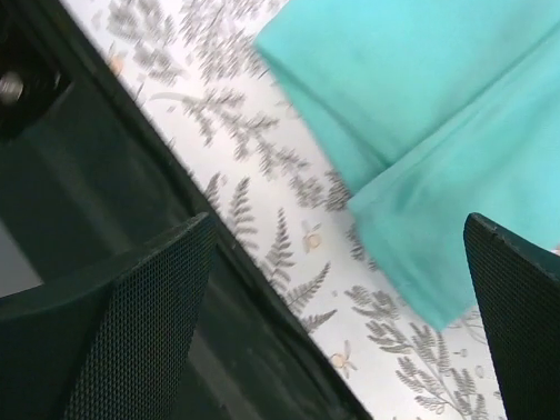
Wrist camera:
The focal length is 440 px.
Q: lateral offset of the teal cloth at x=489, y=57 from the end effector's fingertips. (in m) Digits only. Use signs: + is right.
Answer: 0.081
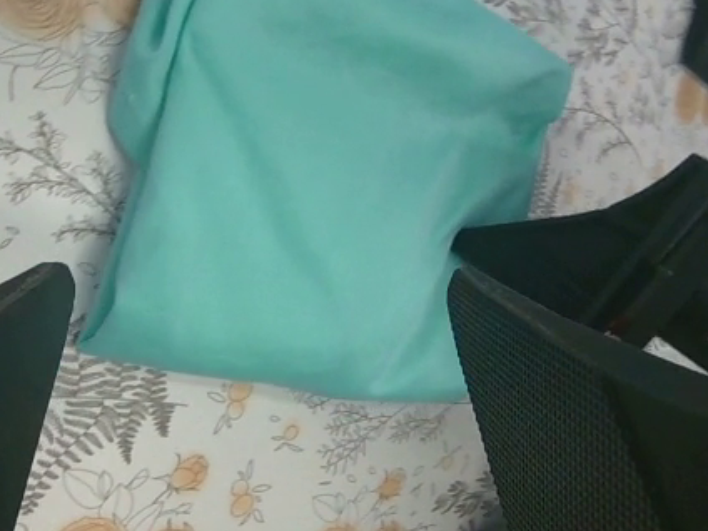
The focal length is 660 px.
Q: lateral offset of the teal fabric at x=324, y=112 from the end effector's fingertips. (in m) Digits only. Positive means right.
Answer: 0.030
